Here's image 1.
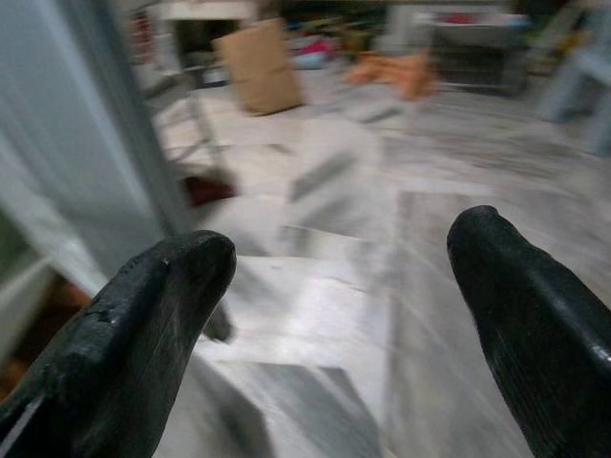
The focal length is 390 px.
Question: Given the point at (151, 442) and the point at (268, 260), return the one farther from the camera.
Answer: Between the point at (151, 442) and the point at (268, 260), the one lying at greater depth is the point at (268, 260).

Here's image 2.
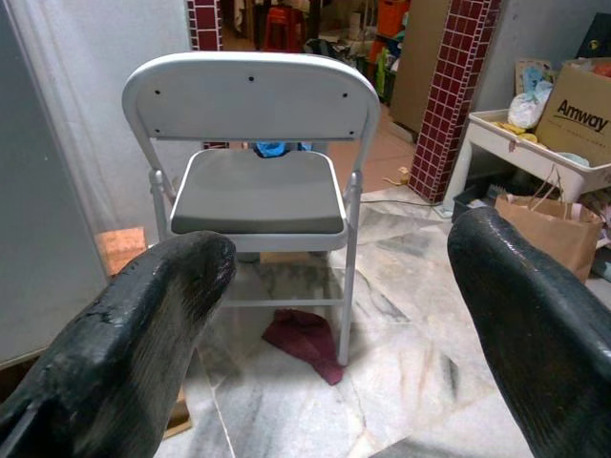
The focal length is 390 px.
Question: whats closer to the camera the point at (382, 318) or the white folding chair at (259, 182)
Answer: Out of the point at (382, 318) and the white folding chair at (259, 182), closest to the camera is the white folding chair at (259, 182).

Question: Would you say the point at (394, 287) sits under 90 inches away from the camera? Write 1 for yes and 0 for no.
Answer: 1

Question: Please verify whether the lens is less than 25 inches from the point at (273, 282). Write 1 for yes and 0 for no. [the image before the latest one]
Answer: 0

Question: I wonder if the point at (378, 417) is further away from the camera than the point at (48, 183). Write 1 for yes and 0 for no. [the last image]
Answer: 1

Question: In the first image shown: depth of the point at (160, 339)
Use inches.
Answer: From the look of it, the point at (160, 339) is 2.7 inches from the camera.

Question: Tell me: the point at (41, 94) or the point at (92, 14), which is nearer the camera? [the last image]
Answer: Of the point at (41, 94) and the point at (92, 14), nearest the camera position is the point at (41, 94).

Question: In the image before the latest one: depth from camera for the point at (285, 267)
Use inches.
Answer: From the lens, the point at (285, 267) is about 42.3 inches away.

